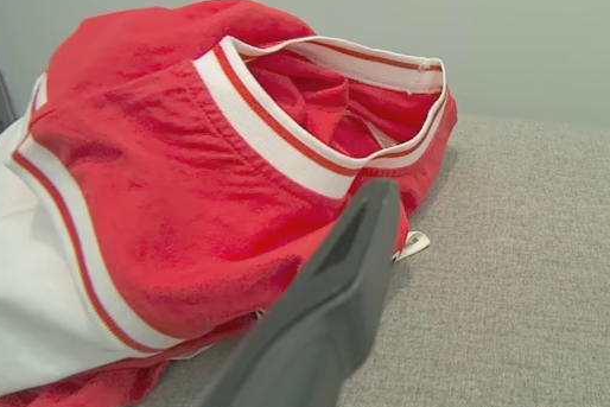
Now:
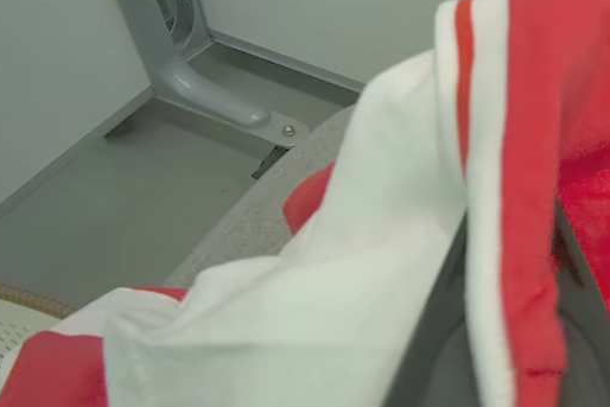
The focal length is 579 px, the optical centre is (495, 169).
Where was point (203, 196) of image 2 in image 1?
hidden
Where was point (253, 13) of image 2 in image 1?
hidden
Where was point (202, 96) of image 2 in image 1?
hidden
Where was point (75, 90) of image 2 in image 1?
out of view
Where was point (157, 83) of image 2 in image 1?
out of view
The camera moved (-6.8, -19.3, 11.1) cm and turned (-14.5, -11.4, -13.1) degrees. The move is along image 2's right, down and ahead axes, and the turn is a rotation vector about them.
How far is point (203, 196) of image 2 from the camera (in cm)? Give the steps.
Match in image 1: hidden, so can't triangulate
Estimated depth ≈ 73.0 cm
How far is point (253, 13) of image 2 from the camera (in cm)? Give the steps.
Match in image 1: hidden, so can't triangulate
Estimated depth ≈ 77.8 cm
